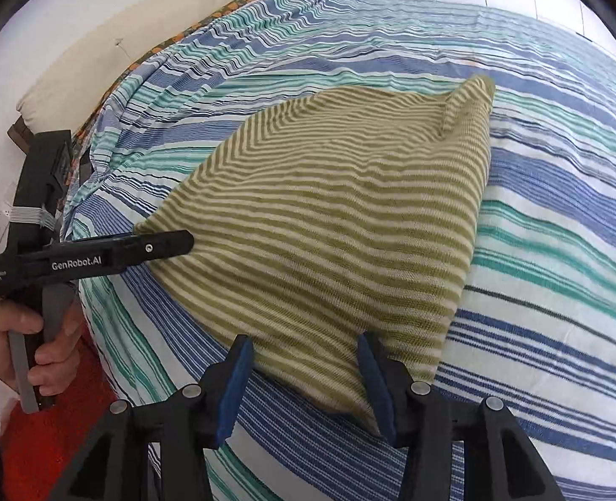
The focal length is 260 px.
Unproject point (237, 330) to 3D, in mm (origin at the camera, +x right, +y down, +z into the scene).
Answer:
(-35, 39, 122)

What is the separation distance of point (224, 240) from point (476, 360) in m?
0.146

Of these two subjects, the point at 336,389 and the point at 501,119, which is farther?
the point at 501,119

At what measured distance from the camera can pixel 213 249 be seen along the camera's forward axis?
0.150 metres

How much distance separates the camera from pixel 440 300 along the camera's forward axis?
94 millimetres

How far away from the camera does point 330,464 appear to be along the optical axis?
0.080 m

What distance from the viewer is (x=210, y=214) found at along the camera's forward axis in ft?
0.539

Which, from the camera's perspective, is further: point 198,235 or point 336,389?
point 198,235

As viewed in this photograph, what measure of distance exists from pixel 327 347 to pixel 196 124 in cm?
42.1

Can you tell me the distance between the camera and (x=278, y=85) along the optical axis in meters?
0.345

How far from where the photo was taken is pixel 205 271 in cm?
14.5

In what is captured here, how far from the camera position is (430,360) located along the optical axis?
3.53 inches

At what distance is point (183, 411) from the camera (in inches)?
2.24

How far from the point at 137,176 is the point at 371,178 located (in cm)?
39.5

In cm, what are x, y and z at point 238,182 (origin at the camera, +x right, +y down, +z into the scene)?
(-4.9, -5.0, 17.8)

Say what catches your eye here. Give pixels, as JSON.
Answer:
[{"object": "pale pillow", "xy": [67, 84]}, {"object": "red floor covering", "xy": [46, 448]}]

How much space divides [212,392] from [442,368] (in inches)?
3.46

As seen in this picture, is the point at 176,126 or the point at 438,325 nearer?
the point at 438,325
